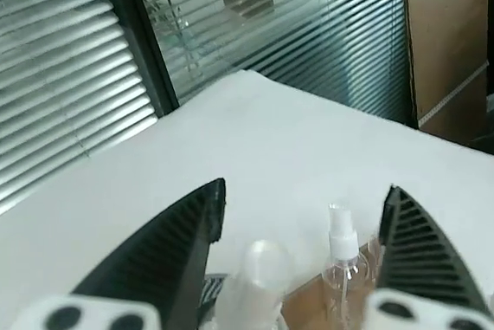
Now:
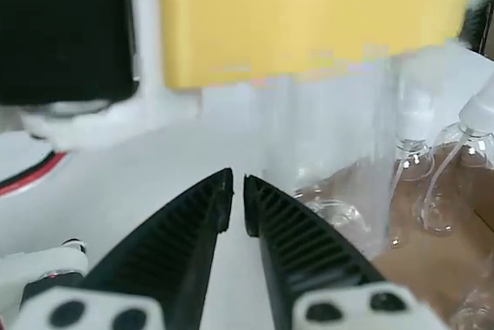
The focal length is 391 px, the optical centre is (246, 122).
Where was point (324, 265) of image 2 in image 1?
on the gripper
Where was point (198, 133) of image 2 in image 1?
hidden
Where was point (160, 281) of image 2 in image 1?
on the gripper
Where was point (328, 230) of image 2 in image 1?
on the gripper
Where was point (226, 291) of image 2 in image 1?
out of view
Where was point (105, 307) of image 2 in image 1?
on the gripper
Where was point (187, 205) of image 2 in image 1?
on the gripper
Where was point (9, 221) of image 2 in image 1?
out of view
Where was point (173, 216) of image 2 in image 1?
on the gripper
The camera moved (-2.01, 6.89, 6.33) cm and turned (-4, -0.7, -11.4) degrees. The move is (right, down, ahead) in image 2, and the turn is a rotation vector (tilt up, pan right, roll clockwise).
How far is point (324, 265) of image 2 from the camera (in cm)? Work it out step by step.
Same point in image 1: it moves with the camera, so can't triangulate
Depth ≈ 9.1 cm
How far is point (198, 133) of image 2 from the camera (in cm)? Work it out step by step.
Same point in image 1: hidden, so can't triangulate
Depth ≈ 45.7 cm
